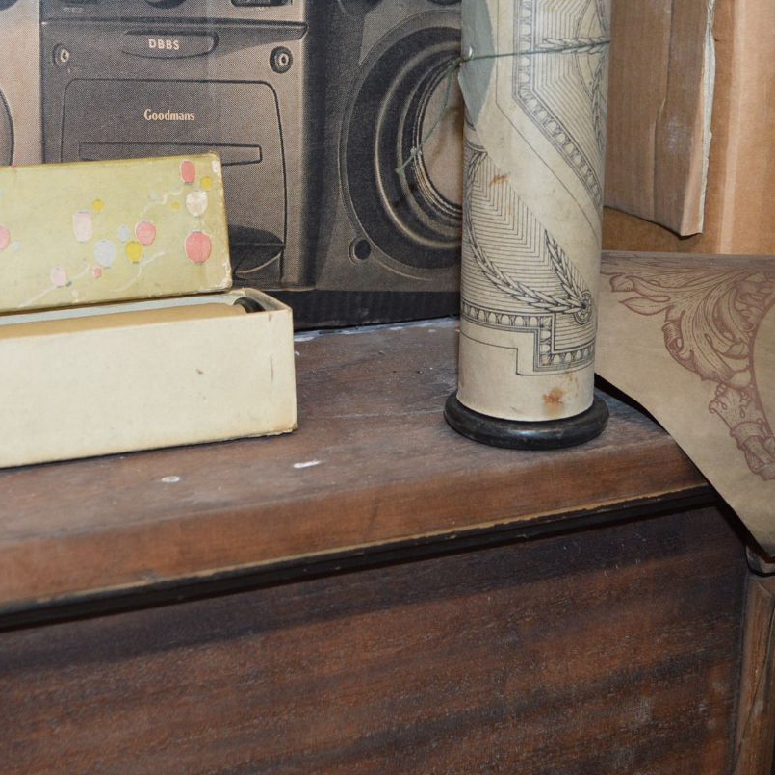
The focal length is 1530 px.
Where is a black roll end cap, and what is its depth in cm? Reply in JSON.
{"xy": [529, 429], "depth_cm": 56.7}
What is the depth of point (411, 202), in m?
0.703
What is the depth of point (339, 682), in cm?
57.1
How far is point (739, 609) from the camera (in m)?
0.639
